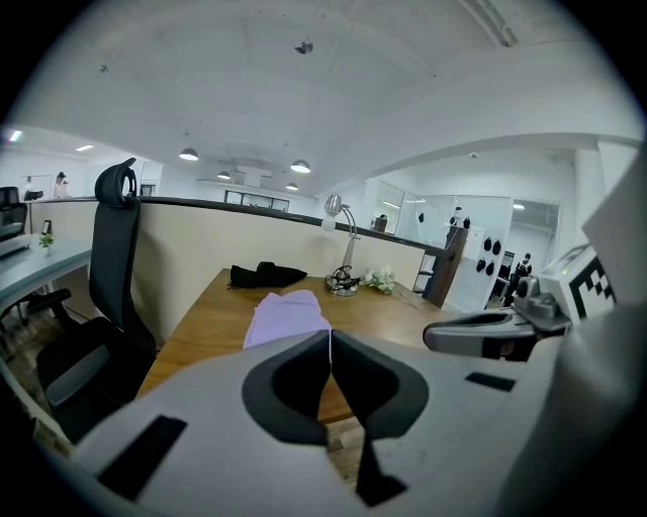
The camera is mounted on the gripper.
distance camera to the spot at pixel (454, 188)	107.0 inches.
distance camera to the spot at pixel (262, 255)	25.9 inches.
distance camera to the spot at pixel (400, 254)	35.6 inches.
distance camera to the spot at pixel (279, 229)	25.8 inches.
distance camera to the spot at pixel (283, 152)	153.2 inches.
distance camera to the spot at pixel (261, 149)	147.5 inches.
